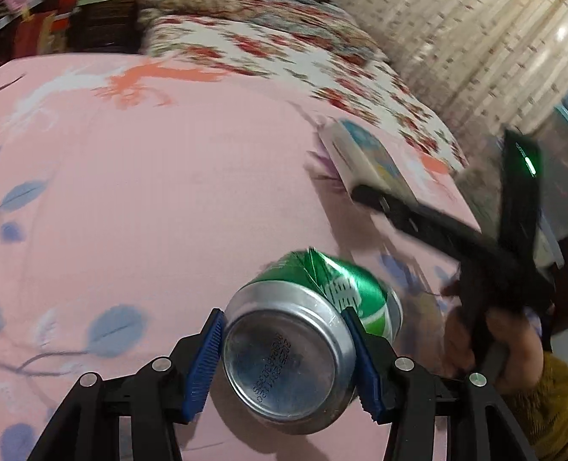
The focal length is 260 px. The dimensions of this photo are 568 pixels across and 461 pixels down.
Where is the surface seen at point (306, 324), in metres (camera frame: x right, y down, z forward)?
(0.008, 0.033, 0.087)

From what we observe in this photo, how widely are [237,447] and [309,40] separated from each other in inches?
62.44

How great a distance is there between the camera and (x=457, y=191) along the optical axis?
1.866 ft

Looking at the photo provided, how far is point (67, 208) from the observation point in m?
0.137

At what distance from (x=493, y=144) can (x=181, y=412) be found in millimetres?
915

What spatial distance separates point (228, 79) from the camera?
1.170ft

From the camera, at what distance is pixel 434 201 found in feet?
1.427

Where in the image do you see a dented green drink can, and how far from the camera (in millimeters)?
(312, 328), 86 millimeters

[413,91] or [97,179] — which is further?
[413,91]

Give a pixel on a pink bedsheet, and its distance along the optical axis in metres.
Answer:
(163, 221), 0.169 metres

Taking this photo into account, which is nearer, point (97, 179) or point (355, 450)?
point (355, 450)

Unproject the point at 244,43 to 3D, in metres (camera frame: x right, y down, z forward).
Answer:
(-0.136, -0.656, 0.732)

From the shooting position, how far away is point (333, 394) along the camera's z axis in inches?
3.17

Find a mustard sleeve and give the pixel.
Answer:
[558,425]

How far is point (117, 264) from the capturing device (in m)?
0.137

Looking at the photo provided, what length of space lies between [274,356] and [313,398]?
0.074 feet

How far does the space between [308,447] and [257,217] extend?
0.575 ft

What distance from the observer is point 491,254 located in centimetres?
11.3

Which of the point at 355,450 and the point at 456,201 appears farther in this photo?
the point at 456,201

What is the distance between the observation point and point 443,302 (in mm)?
270
